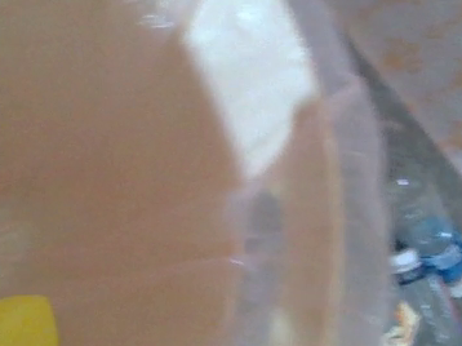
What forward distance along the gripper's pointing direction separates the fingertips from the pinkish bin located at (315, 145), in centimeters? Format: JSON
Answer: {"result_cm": 7.6}
